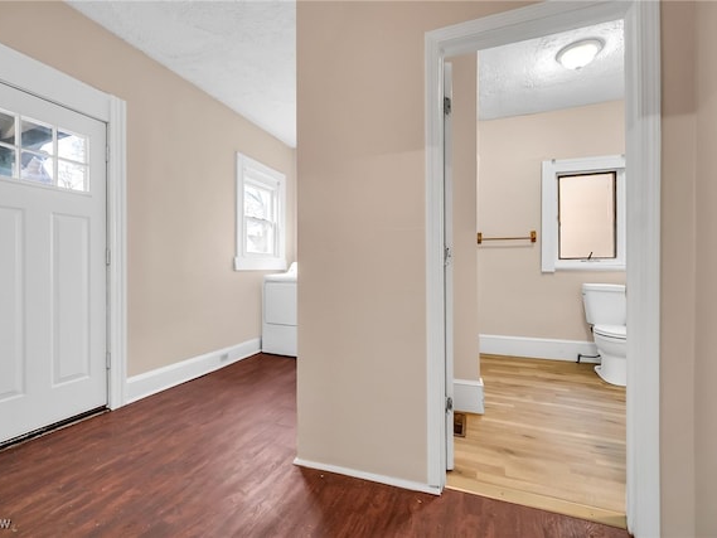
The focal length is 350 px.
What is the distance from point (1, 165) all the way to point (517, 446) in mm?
2968

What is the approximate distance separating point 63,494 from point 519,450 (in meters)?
2.03

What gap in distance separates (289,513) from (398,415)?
55 cm

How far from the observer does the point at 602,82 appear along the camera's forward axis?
2.99 meters

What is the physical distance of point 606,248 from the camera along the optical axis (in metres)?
3.48

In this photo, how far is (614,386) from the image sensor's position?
2757mm

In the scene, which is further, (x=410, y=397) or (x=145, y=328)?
(x=145, y=328)

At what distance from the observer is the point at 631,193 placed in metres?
1.20

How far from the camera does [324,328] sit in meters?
1.58

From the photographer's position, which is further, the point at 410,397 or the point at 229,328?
the point at 229,328

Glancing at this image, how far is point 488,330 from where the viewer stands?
3.70 metres

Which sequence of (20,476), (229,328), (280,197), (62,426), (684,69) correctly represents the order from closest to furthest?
(684,69)
(20,476)
(62,426)
(229,328)
(280,197)

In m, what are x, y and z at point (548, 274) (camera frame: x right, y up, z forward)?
(1.84, -0.05, 3.53)

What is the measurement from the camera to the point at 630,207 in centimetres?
122

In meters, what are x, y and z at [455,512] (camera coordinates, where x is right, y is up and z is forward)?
(0.36, -0.90, 1.33)

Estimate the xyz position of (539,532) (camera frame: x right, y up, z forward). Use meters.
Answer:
(0.62, -0.90, 1.24)

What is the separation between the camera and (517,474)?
62.5 inches

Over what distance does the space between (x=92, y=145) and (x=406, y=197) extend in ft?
6.60

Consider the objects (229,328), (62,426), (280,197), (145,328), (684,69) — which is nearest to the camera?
(684,69)

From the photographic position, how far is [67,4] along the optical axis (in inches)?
76.8

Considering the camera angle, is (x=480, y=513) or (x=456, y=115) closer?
(x=480, y=513)

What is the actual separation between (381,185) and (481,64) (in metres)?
1.88

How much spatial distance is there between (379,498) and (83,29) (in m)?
2.98
